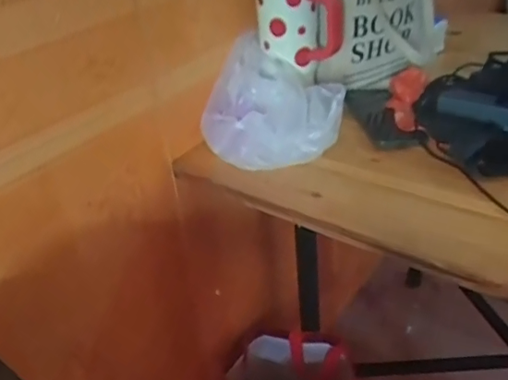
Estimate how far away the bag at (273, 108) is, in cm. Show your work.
Opposite edges: (221, 71), (335, 142)
True size ≈ 18.3 cm
Size in pixels = sqrt((335 - 221)^2 + (142 - 71)^2) = 134 px
Focal length ≈ 530 px
Distance from the camera = focal length * true size / size in pixels = 530 * 18.3 / 134 = 72.4 cm
